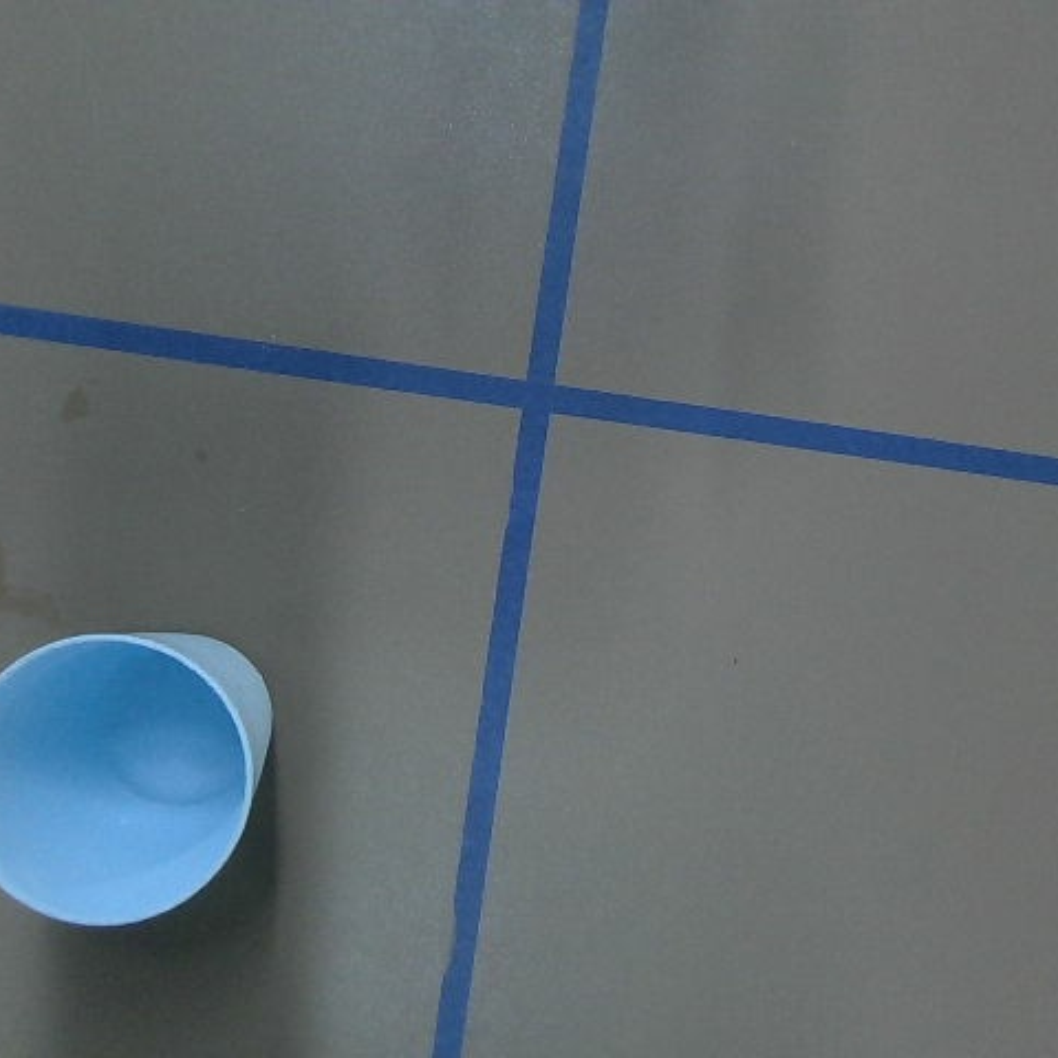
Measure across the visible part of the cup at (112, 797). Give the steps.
Real size ≈ 8.9 cm
Edges: (112, 635), (112, 924)
Size in pixels = 924 − 635 = 289 px
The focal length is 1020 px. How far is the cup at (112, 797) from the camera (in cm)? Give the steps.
Distance from the camera = focal length × real size / size in pixels = 1020 × 8.9 / 289 = 31.4 cm
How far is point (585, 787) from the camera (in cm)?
36.5
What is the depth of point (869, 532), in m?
0.372
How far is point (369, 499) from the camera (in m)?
0.356
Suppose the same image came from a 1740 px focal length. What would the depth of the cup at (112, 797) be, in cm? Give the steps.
Distance from the camera = focal length × real size / size in pixels = 1740 × 8.9 / 289 = 53.6 cm
